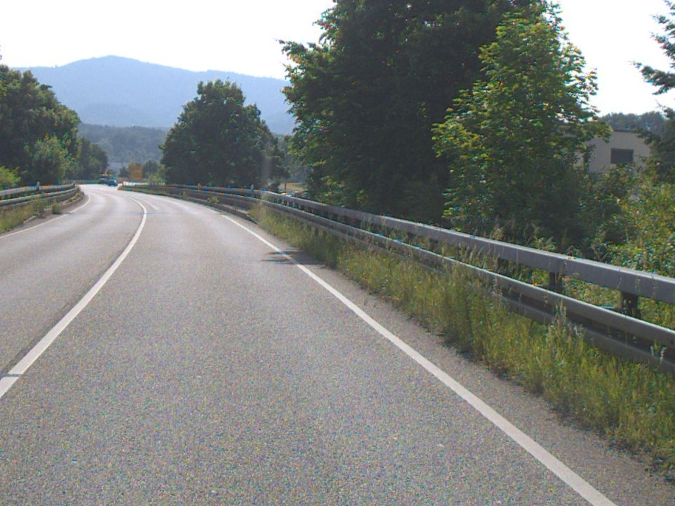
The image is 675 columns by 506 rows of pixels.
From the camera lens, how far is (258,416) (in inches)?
312

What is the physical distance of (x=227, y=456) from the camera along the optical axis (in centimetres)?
674

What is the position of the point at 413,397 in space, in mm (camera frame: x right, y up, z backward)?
(547, -1009, -8874)

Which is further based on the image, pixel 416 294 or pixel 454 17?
pixel 454 17

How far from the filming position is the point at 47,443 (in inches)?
272

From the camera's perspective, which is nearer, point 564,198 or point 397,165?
point 564,198

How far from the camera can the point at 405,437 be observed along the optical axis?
7.39m

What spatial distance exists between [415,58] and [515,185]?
30.0ft

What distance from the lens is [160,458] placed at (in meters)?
6.67

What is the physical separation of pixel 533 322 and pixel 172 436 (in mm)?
4691

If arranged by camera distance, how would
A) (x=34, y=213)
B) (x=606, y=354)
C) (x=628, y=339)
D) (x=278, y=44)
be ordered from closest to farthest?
(x=628, y=339) → (x=606, y=354) → (x=278, y=44) → (x=34, y=213)

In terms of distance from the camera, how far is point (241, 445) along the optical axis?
7.03 metres

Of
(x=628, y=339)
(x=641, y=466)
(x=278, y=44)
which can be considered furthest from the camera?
(x=278, y=44)

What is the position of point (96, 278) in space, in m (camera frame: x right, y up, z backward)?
(-3.80, -0.39, -18.54)

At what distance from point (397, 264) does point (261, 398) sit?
8.39 metres

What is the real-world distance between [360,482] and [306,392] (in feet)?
8.38

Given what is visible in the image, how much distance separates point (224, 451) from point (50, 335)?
5193 mm

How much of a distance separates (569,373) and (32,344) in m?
5.01

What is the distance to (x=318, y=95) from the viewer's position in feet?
94.7

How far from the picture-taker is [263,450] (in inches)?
271

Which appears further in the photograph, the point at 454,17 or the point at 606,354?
the point at 454,17

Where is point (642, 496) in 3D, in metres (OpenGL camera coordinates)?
(1.73, -1.32, -7.03)

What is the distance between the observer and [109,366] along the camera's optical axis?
32.4 ft
